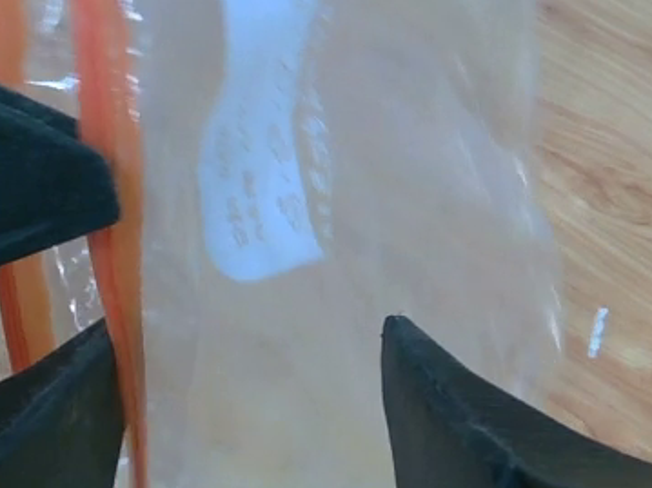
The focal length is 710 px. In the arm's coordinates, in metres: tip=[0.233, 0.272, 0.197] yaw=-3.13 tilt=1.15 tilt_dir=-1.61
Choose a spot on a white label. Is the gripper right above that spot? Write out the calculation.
White label: at (266, 175)
Where the gripper would land: (227, 392)
Gap right in the image ≈ 0.016 m
Gap up in the image ≈ 0.104 m
Image right, in the arm's axes = (cos(yaw), sin(yaw)) = (cos(-3.13), sin(-3.13)) = (-1.000, -0.012)
Image up, in the arm's axes = (-sin(yaw), cos(yaw)) = (0.012, -1.000)
Move = gap right × image right + gap up × image up = 0.016 × (-1.000, -0.012) + 0.104 × (0.012, -1.000) = (-0.015, -0.104) m
New position = tip + move = (0.233, 0.272) + (-0.015, -0.104) = (0.218, 0.168) m
Length of the move = √((-0.015)² + (-0.104)²) = 0.105 m
Lined up (within 0.02 m)? 0.105 ≥ 0.02, so no
